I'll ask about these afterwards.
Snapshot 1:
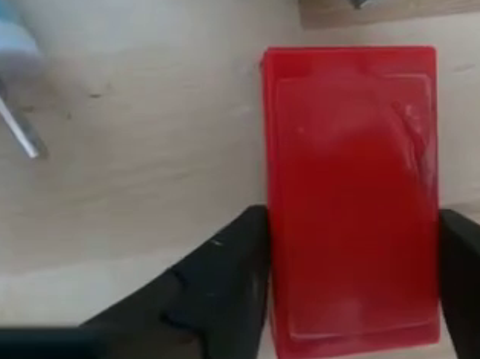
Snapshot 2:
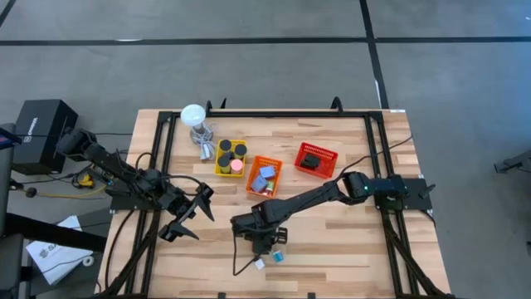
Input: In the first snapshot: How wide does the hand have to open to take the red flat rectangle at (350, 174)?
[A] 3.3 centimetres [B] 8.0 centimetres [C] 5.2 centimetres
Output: [A] 3.3 centimetres
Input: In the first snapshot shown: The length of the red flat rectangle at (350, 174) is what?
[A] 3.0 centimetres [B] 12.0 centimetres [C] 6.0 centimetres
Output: [C] 6.0 centimetres
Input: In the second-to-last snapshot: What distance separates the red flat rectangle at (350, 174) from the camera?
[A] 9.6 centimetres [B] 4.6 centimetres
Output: [A] 9.6 centimetres
